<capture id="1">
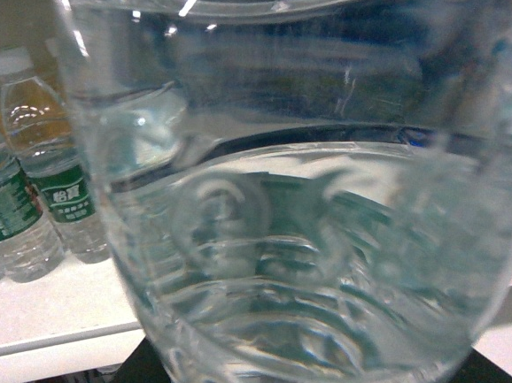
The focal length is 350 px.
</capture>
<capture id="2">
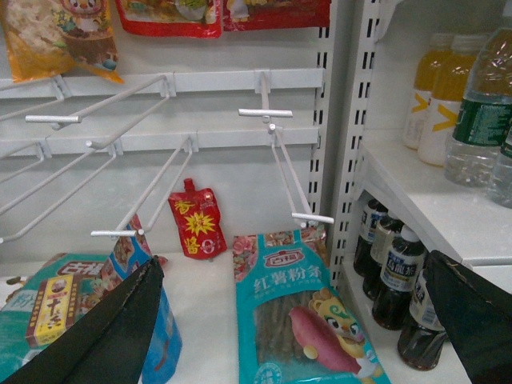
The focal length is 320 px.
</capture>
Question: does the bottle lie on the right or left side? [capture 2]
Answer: right

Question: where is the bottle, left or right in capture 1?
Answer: left

